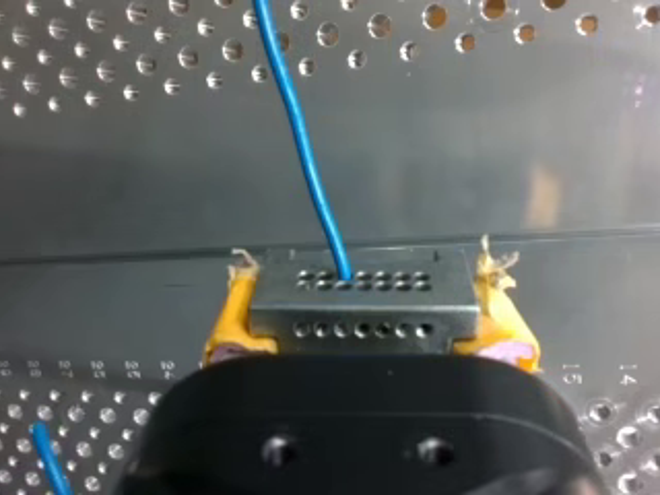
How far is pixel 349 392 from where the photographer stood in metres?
0.082

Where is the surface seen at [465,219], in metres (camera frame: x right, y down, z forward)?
(0.051, -0.011, 0.234)

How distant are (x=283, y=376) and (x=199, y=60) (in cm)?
20.4

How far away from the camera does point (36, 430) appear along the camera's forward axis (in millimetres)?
327

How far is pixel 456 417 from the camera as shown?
77 millimetres

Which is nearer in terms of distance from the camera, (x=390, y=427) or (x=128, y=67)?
(x=390, y=427)

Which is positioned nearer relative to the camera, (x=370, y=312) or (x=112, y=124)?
(x=370, y=312)

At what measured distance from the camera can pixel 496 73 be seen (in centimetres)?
22.0

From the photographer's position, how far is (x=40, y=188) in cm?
30.1

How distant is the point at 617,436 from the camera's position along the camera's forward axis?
229 mm

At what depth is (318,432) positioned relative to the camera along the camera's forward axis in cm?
7.6

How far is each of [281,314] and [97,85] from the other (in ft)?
0.674

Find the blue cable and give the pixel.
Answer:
(298, 145)

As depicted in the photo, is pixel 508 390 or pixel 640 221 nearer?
pixel 508 390

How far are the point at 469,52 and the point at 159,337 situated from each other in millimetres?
185

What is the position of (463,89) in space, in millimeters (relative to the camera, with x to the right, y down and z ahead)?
(48, -57, 225)

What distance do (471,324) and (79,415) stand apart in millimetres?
272

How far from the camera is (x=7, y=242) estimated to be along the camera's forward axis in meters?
0.315

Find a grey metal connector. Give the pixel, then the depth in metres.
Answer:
(364, 310), 0.113 metres
